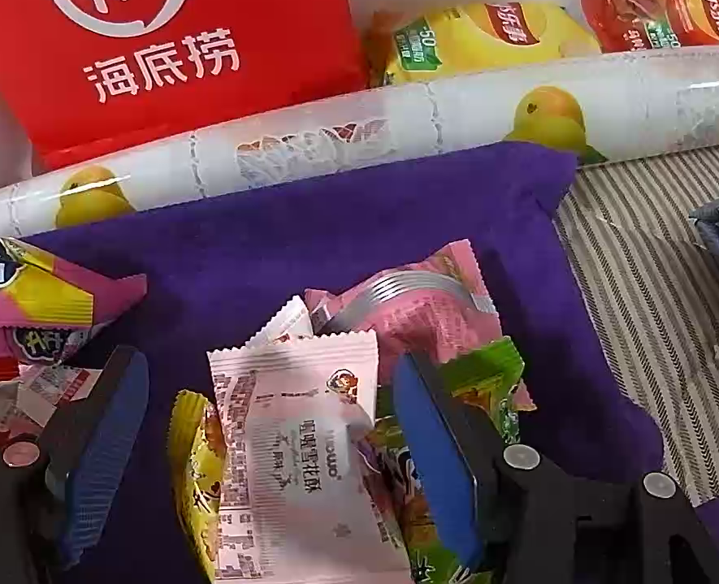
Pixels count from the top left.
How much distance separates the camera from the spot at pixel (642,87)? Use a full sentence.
The spot at pixel (642,87) appears at a camera distance of 22.8 centimetres.
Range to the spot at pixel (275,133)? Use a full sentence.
The distance between the camera and the spot at pixel (275,133) comes out to 23.4 centimetres.
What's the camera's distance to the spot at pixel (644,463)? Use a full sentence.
The distance between the lens and the spot at pixel (644,463) is 14.1 centimetres.
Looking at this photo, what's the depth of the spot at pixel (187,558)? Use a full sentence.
The distance between the lens and the spot at pixel (187,558) is 16.6 centimetres.
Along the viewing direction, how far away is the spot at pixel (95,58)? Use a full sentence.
Measured from the camera, the spot at pixel (95,58) is 23.1 centimetres away.
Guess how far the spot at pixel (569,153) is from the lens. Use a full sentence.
The spot at pixel (569,153) has a depth from the camera of 21.2 centimetres.
